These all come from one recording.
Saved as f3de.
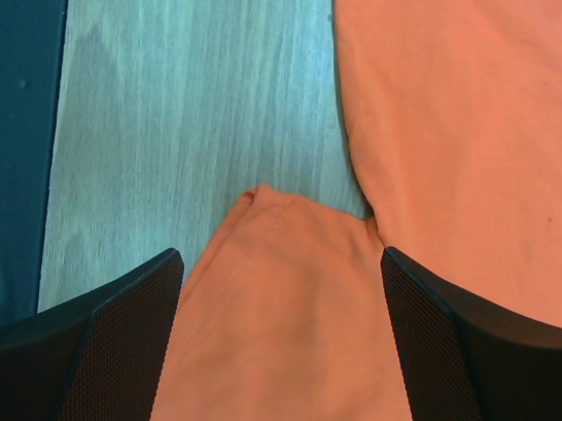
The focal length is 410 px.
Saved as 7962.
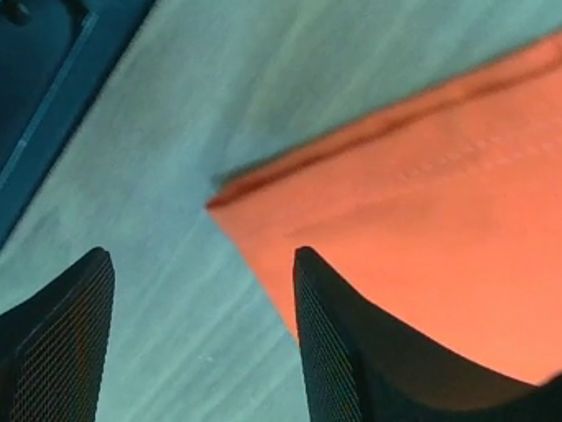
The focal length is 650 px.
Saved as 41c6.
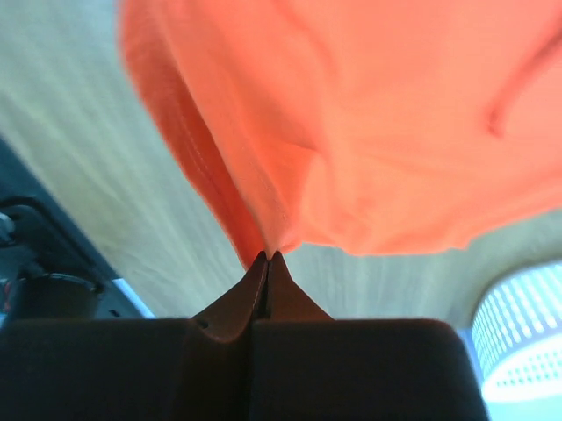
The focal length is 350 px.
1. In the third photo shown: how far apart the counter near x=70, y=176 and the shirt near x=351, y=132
About 187 millimeters.
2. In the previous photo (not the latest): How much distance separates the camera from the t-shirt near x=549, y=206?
About 174 millimeters from the camera.
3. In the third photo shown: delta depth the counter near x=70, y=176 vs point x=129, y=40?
The counter near x=70, y=176 is 59 millimeters farther back.
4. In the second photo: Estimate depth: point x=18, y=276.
The depth is 206 millimeters.
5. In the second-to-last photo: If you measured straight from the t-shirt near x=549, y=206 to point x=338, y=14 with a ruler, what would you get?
About 75 millimeters.
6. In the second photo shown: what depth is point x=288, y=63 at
About 162 millimeters.
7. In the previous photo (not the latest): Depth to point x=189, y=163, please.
Looks like 179 millimeters.
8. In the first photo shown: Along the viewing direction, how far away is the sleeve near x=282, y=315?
It's 228 millimeters away.
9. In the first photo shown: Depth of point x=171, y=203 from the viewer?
The depth is 218 millimeters.
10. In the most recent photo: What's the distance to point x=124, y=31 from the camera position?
It's 167 millimeters away.
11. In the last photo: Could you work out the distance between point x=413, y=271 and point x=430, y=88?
Around 217 millimeters, point to point.
